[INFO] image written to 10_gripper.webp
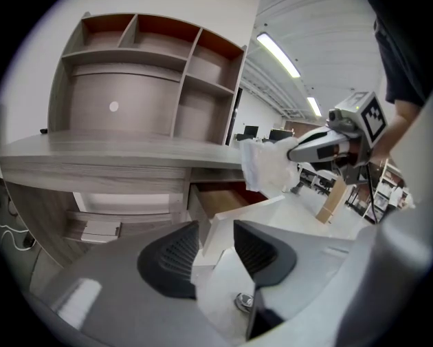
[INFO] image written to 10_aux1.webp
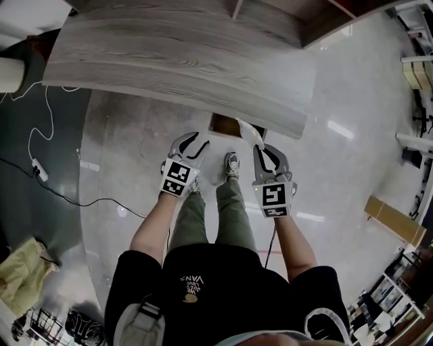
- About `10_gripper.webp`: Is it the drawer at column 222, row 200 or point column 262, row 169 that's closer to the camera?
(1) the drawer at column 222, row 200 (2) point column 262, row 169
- 2
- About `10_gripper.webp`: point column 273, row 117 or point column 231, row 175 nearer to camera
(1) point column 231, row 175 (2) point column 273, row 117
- 1
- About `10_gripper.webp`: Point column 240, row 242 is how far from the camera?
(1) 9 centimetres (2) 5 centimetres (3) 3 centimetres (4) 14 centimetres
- 1
